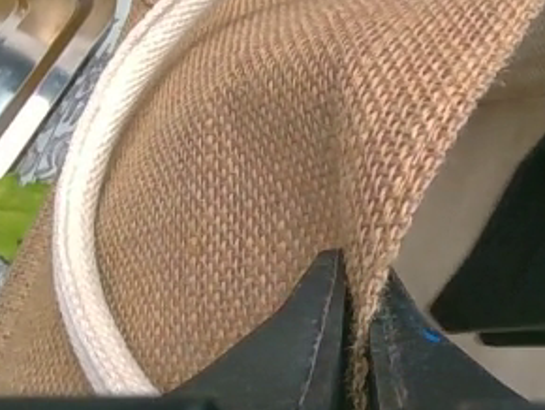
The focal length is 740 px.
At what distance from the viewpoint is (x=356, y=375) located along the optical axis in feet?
0.36

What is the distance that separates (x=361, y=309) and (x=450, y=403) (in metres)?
0.04

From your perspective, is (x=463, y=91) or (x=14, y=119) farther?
(x=14, y=119)

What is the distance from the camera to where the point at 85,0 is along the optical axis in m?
0.43

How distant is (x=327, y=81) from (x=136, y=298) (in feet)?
0.21

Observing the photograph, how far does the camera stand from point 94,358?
162 mm

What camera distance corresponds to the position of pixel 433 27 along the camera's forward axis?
14.1cm

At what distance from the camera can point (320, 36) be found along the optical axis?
0.16m

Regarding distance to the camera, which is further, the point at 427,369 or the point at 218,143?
the point at 218,143

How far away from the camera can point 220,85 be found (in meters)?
0.17

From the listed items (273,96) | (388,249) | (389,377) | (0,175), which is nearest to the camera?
(389,377)

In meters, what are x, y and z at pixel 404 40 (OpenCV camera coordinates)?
(0.026, -0.032, 0.142)

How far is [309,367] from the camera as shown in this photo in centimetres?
8.9

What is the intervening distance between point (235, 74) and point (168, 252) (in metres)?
0.04

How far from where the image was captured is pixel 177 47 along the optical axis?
0.19 metres

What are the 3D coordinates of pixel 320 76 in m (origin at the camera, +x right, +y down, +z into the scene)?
(0.010, -0.026, 0.151)

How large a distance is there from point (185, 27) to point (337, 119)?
0.06 metres

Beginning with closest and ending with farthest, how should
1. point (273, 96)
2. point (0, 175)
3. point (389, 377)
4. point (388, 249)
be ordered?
point (389, 377) < point (388, 249) < point (273, 96) < point (0, 175)

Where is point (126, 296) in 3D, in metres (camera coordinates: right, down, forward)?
(-0.032, 0.020, 0.172)

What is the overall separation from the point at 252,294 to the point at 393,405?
7.3cm

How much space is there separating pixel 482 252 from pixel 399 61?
0.13 metres

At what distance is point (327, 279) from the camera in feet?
0.40

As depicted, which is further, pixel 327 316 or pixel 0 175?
pixel 0 175
